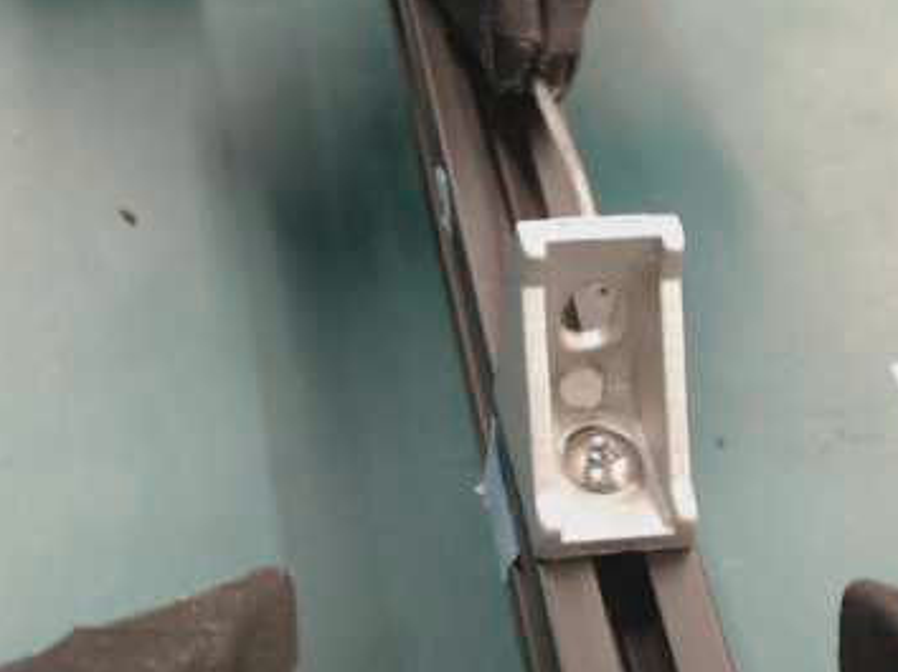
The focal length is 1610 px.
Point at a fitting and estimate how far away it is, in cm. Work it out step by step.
Location: (599, 417)
Edge pixels: (585, 216), (601, 551)
Span in the image = √((601 - 585)² + (551 - 216)²) = 335 px
Physical span ≈ 3.7 cm
Depth = focal length · physical span / span in the image = 1610 · 3.7 / 335 = 17.8 cm
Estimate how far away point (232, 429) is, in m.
0.24
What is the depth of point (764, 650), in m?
0.23
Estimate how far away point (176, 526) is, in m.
0.23
